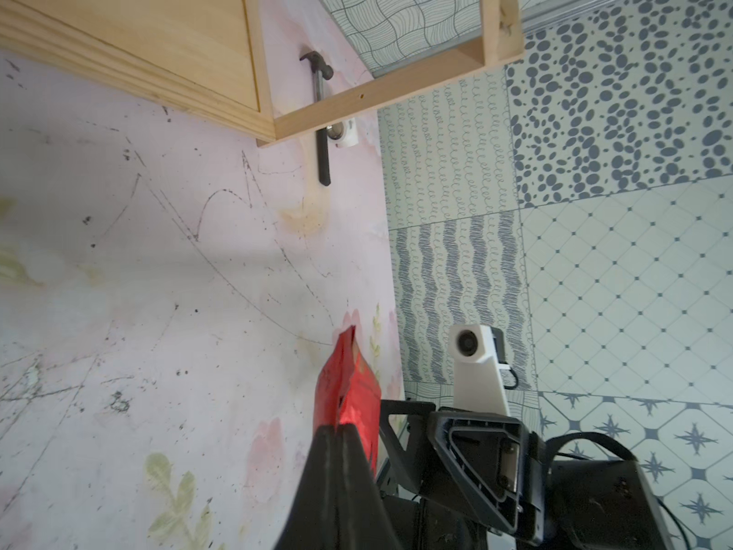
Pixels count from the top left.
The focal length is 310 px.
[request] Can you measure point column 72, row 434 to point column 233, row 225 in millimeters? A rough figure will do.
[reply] 169
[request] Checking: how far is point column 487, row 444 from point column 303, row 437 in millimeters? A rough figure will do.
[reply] 194
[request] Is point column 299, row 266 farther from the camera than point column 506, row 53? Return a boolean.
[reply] True
